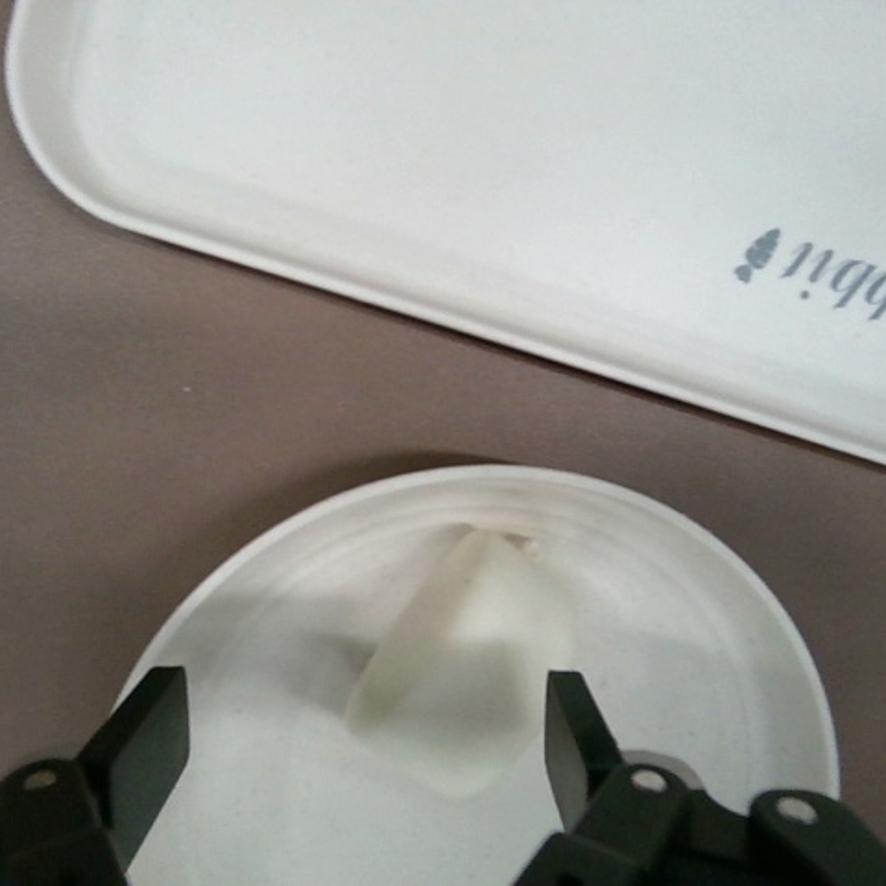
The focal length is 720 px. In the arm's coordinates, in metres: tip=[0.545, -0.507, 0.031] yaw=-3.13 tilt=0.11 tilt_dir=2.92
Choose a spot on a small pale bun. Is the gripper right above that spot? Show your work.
Small pale bun: pixel (460, 646)
Going straight down, the gripper lands at: (362, 691)
Offset right in the picture ≈ 0.023 m
Offset up in the picture ≈ 0.014 m
Picture right, in the arm's axes = (cos(yaw), sin(yaw)) = (cos(-3.13), sin(-3.13)) = (-1.000, -0.012)
Picture up, in the arm's axes = (-sin(yaw), cos(yaw)) = (0.012, -1.000)
Move = offset right × picture right + offset up × picture up = 0.023 × (-1.000, -0.012) + 0.014 × (0.012, -1.000) = (-0.023, -0.014) m
Target = tip + move = (0.545, -0.507) + (-0.023, -0.014) = (0.522, -0.521) m
Distance to move = √((-0.023)² + (-0.014)²) = 0.027 m
Lined up (within 0.02 m)? 0.027 ≥ 0.02, so no
